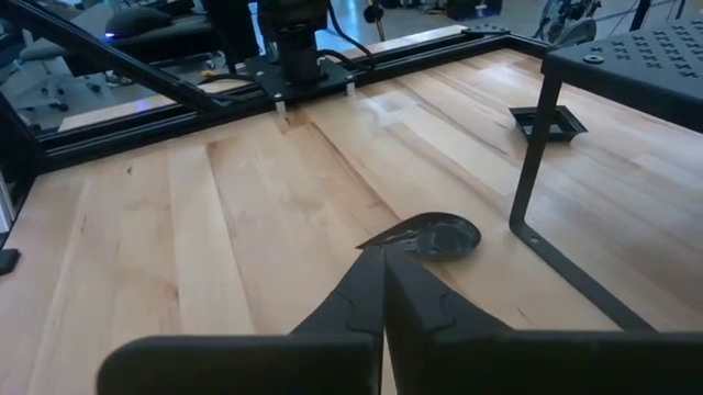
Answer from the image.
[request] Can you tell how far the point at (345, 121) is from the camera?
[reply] about 18.0 inches
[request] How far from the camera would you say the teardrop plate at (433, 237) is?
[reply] about 10.7 inches
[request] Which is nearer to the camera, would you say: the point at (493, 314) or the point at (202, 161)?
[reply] the point at (493, 314)
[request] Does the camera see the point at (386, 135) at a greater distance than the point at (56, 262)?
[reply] yes
